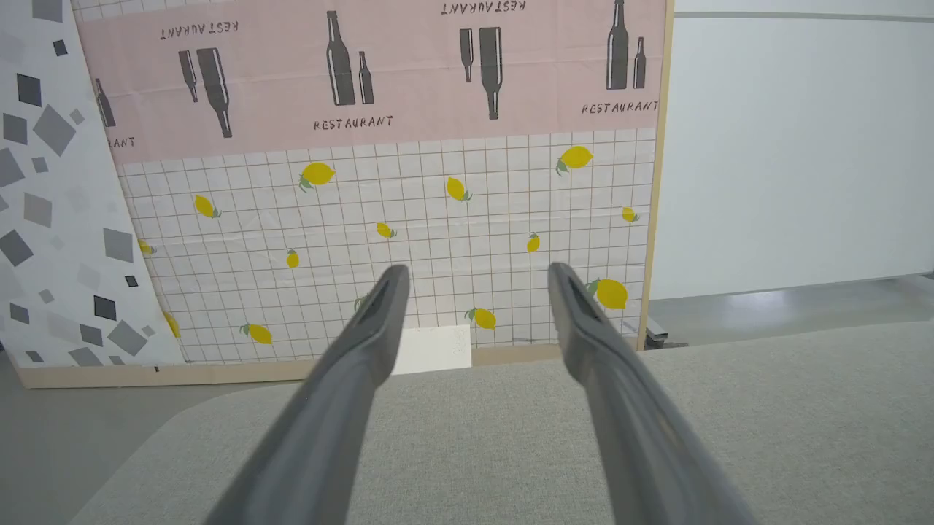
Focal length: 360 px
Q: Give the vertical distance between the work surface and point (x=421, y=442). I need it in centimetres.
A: approximately 0.0 centimeters
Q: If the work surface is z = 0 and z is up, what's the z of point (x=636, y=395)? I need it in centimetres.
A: approximately 19.8 centimeters
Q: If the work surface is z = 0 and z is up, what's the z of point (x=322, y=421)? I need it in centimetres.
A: approximately 20.2 centimeters
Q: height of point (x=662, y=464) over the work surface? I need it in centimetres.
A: approximately 19.4 centimeters
